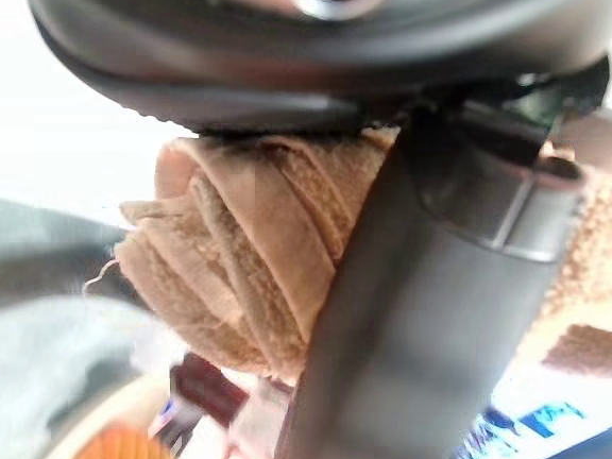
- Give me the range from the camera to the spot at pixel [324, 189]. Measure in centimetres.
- 7.5 centimetres
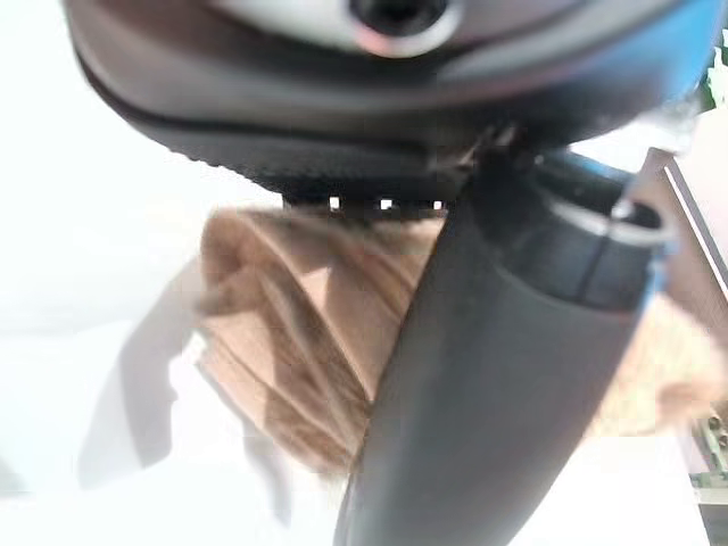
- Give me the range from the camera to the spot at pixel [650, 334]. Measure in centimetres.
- 7.7 centimetres
